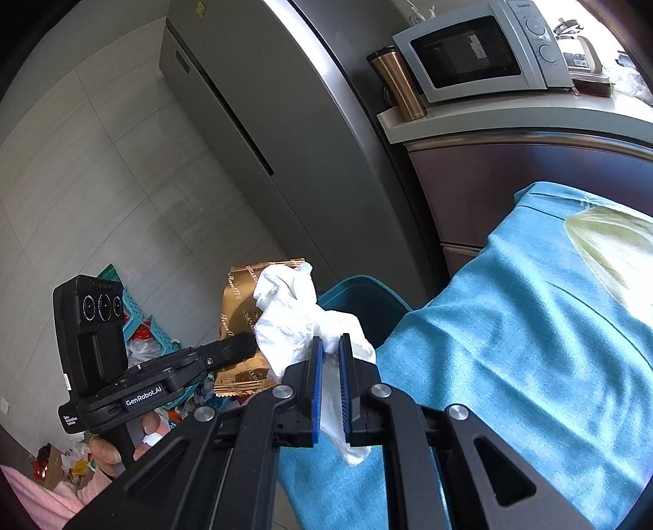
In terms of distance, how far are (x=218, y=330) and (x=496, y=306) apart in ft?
4.62

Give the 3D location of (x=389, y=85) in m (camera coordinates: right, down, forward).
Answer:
(0.148, -0.475, 0.450)

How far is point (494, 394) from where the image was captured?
125 millimetres

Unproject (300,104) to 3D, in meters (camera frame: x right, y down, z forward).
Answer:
(-0.070, -0.456, 0.520)

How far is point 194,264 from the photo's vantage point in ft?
3.91

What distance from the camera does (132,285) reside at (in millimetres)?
996

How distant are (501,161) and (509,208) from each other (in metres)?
0.12

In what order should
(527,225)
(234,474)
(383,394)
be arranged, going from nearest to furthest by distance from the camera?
(234,474) < (383,394) < (527,225)

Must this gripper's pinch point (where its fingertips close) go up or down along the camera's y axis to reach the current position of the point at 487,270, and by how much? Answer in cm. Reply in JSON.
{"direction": "up", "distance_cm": 4.8}

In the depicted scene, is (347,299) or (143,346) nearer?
(347,299)

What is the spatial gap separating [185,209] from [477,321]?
4.354 ft

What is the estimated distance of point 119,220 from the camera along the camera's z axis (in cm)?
89.8

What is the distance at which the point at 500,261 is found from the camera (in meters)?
0.18

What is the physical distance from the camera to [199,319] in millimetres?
1251

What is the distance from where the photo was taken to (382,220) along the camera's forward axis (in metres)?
0.67

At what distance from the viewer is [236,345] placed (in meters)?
0.17

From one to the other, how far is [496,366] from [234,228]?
1349mm

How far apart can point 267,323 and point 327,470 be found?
0.384 feet

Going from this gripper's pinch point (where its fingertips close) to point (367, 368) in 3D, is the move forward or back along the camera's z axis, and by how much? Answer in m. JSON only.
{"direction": "back", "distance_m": 0.037}

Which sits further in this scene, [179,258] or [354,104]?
[179,258]

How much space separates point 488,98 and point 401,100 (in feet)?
0.72

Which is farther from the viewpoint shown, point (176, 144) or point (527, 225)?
point (176, 144)

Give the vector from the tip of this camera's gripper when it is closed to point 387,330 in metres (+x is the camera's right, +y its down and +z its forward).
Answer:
(0.097, 0.042, 0.269)

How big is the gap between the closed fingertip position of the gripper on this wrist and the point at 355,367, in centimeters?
3.8

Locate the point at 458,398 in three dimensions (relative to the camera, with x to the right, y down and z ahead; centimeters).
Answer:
(8.5, 7.6, 13.5)

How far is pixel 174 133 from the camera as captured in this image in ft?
3.12

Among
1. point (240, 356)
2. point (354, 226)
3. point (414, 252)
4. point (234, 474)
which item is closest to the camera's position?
point (234, 474)
